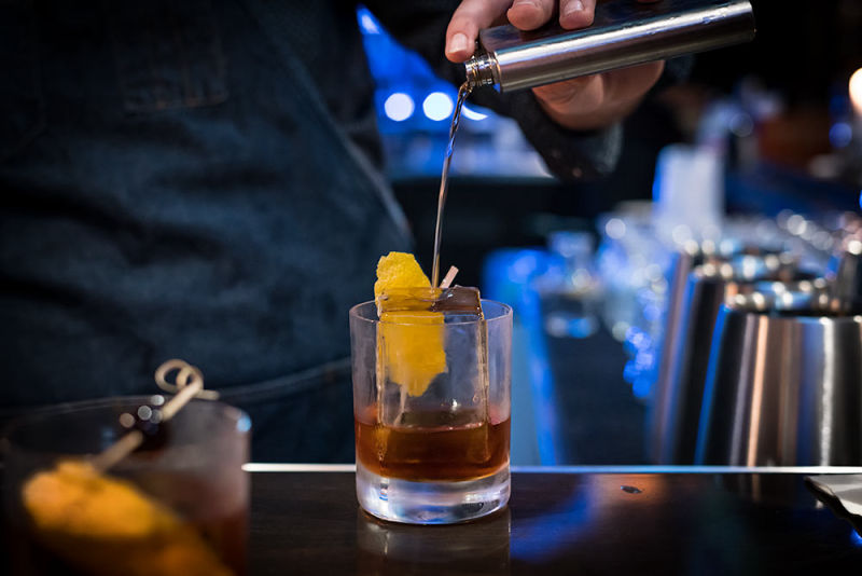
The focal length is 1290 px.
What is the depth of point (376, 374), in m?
0.601
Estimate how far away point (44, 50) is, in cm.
85.2
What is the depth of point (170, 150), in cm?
87.4
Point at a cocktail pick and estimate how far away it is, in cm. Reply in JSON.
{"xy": [167, 412], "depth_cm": 50.8}
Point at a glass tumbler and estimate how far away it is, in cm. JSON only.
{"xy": [432, 414], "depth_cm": 59.4}
